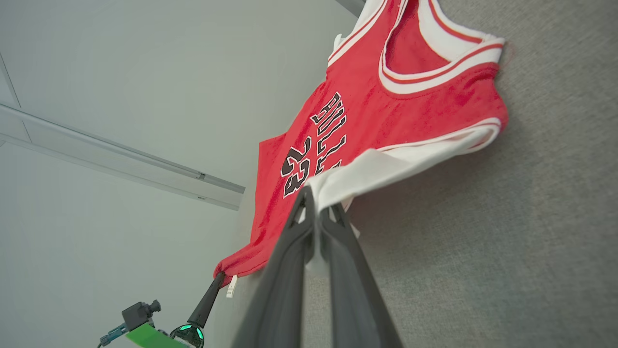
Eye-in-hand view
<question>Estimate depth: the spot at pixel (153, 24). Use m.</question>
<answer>0.645 metres</answer>
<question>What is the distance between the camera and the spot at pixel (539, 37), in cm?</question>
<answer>12.4 centimetres</answer>
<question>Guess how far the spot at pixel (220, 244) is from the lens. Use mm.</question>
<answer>1023 millimetres</answer>
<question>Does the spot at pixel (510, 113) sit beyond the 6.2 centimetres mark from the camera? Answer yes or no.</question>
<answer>yes</answer>
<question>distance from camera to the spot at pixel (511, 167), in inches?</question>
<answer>4.8 inches</answer>
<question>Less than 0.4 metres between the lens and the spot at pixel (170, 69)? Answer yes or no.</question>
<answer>no</answer>
